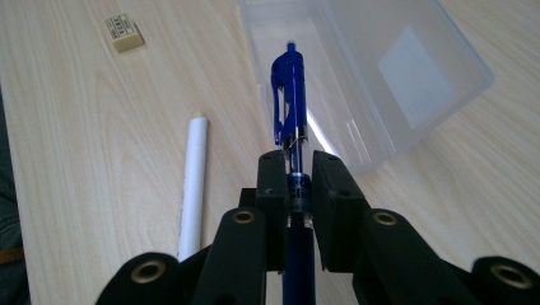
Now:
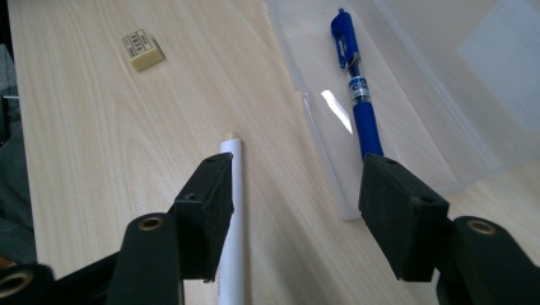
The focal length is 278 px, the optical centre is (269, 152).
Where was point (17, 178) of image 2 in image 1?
out of view
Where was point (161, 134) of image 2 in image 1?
[137, 108]
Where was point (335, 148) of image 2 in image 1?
hidden
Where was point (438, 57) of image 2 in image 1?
[367, 68]
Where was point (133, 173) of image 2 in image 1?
[110, 140]
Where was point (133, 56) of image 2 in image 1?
[115, 38]
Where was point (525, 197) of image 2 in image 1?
[416, 178]
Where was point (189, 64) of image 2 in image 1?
[166, 50]
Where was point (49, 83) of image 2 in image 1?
[29, 52]
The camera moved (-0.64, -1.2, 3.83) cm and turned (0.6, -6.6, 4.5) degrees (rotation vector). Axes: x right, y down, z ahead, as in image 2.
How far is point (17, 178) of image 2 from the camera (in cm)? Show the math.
In image 1: out of view, so can't triangulate
Estimated depth ≈ 28.0 cm
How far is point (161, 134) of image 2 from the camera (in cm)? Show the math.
In image 1: (137, 108)
Lens distortion: small
Corrected for the turn = (137, 108) rotated by (-0.6, 6.6, -4.5) degrees = (172, 122)
Disparity in y = 122 - 134 = -12 px
Pixels from centre = 122 - 152 = -30 px
Depth = (focal length · move down - pixels from centre · move ahead) / disparity = (278 · (-1.2) - (-30) · 3.83) / (-12) = (-333.6 - (-114.9)) / (-12) = -218.7 / (-12) = 18.2 cm
